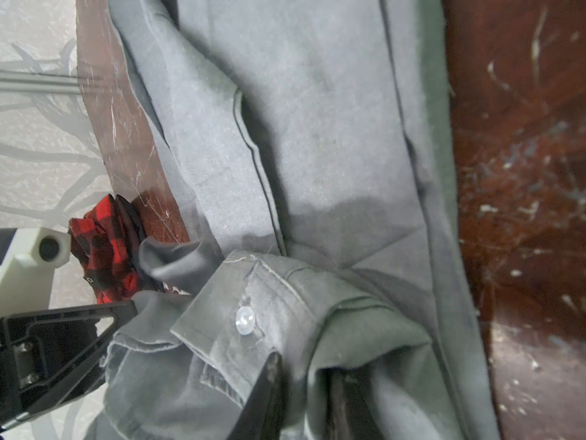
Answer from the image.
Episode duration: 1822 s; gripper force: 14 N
Query: How much space is there between your fingertips and the buttoned cuff at column 226, row 320? Answer in a sentence.
Result: The straight-line distance between the gripper tips and the buttoned cuff at column 226, row 320 is 4.1 cm.
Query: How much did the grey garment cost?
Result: Can't tell from the photo
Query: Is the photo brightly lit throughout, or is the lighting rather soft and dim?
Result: Rather soft and dim
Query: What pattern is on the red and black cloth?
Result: It has a checked plaid pattern.
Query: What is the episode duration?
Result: 1822 s
